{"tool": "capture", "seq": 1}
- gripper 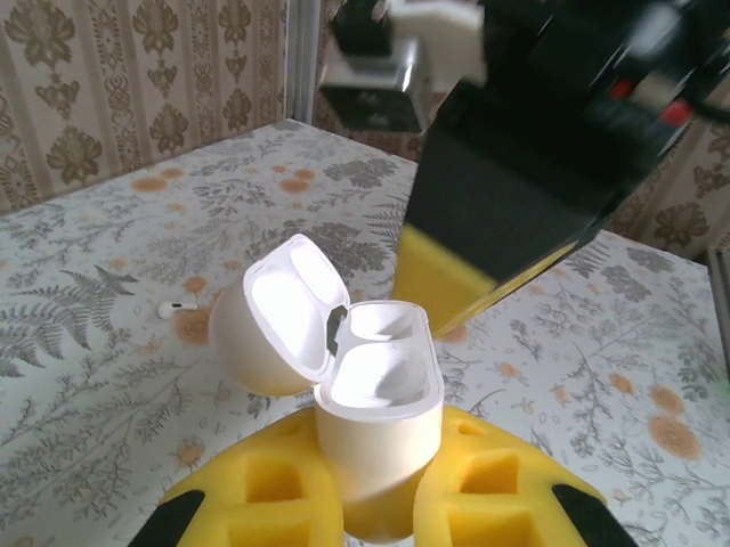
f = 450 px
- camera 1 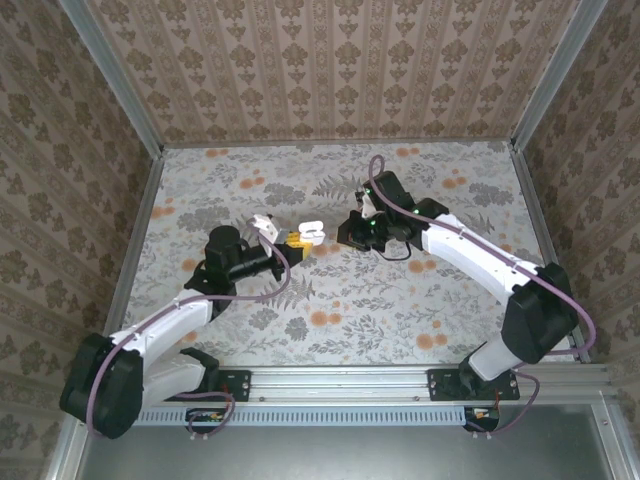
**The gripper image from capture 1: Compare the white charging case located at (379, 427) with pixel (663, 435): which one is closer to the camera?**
The white charging case located at (379, 427).

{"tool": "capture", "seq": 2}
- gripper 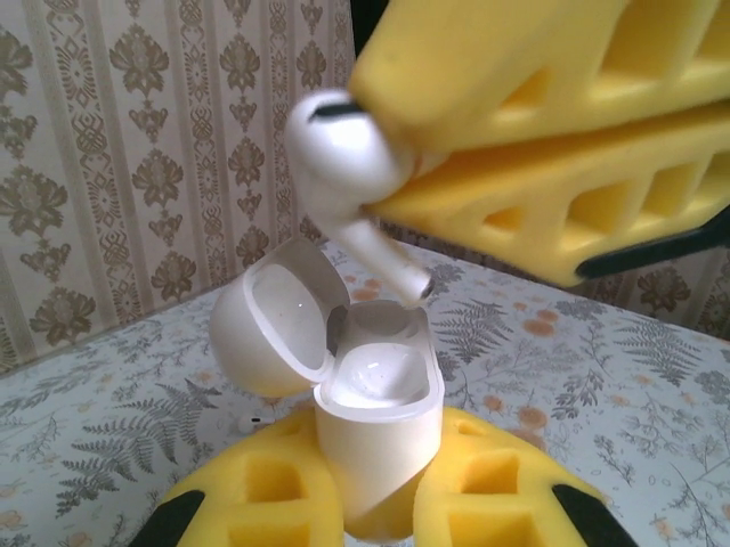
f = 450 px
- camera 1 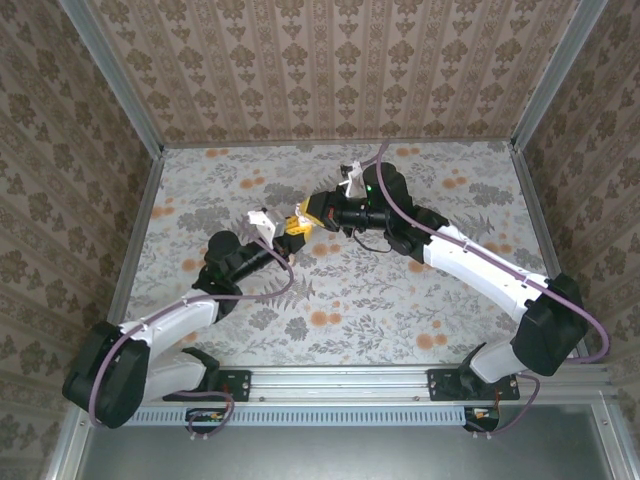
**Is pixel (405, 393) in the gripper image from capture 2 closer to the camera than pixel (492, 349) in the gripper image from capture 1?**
Yes.

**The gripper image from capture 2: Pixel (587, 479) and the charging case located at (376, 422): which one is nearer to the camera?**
The charging case located at (376, 422).

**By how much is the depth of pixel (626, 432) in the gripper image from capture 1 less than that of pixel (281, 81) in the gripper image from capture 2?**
31.7 cm.

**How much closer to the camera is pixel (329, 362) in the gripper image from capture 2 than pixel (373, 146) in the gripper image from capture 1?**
76.2 cm.

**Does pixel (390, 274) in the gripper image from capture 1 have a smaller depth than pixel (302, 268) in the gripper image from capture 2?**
No.

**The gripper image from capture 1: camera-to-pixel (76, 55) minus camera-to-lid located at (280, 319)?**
Around 42.9 cm.

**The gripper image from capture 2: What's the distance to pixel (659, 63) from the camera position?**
Around 4.9 cm.

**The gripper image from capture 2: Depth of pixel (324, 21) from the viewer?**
Around 70.3 cm.

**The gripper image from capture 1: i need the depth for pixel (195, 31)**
Around 61.7 cm.

